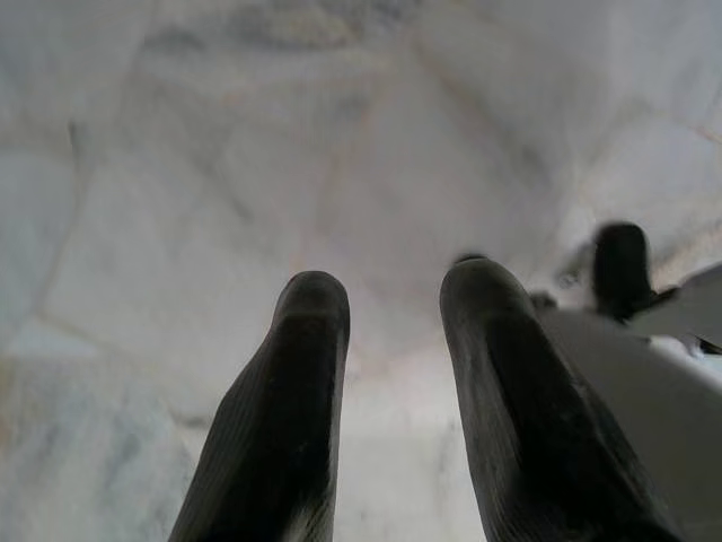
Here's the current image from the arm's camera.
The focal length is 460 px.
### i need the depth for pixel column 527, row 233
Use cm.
The distance between the camera and pixel column 527, row 233 comes out to 63 cm.

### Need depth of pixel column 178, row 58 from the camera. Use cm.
Pixel column 178, row 58 is at a depth of 64 cm.

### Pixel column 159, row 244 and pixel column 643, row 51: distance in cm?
The 3D distance between pixel column 159, row 244 and pixel column 643, row 51 comes to 72 cm.

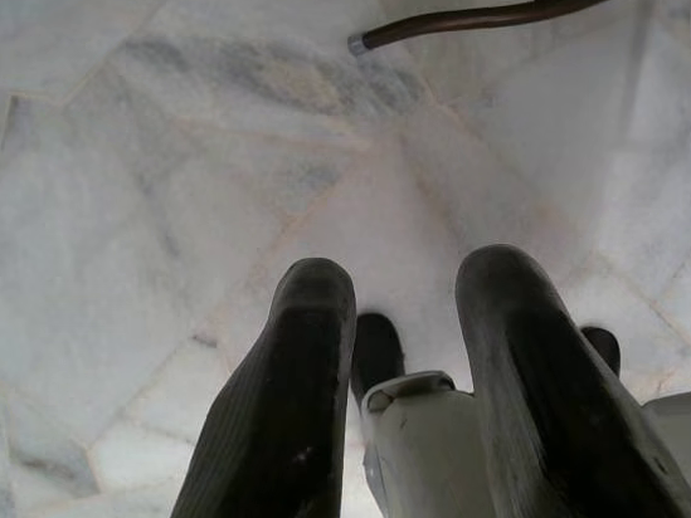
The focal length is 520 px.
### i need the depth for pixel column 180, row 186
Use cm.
The distance between the camera and pixel column 180, row 186 comes out to 66 cm.

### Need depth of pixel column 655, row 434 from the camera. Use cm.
Pixel column 655, row 434 is at a depth of 6 cm.

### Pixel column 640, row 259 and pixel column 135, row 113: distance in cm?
The 3D distance between pixel column 640, row 259 and pixel column 135, row 113 comes to 68 cm.

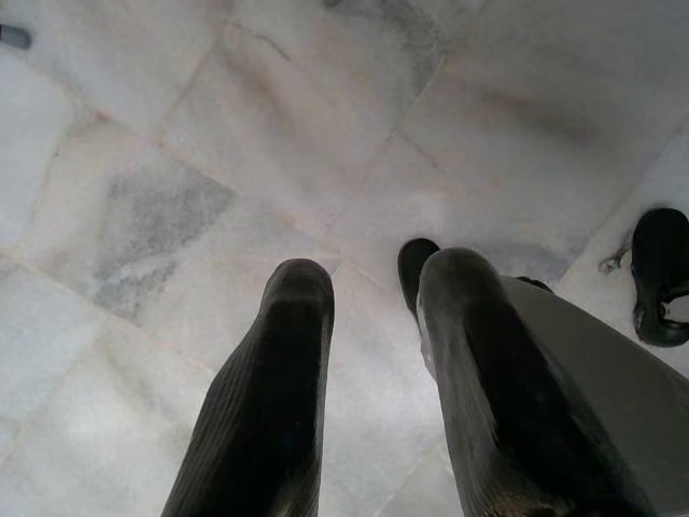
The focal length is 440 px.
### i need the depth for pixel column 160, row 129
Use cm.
The distance between the camera and pixel column 160, row 129 comes out to 62 cm.

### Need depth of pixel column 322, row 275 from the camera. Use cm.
Pixel column 322, row 275 is at a depth of 10 cm.

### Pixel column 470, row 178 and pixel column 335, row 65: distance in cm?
The 3D distance between pixel column 470, row 178 and pixel column 335, row 65 comes to 25 cm.

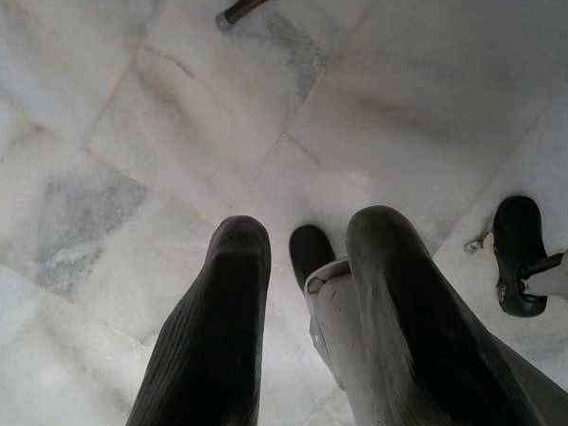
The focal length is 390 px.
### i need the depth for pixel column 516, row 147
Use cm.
The distance between the camera and pixel column 516, row 147 comes out to 63 cm.

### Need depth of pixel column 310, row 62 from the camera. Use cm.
Pixel column 310, row 62 is at a depth of 64 cm.

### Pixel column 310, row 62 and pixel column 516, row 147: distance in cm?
The 3D distance between pixel column 310, row 62 and pixel column 516, row 147 comes to 37 cm.

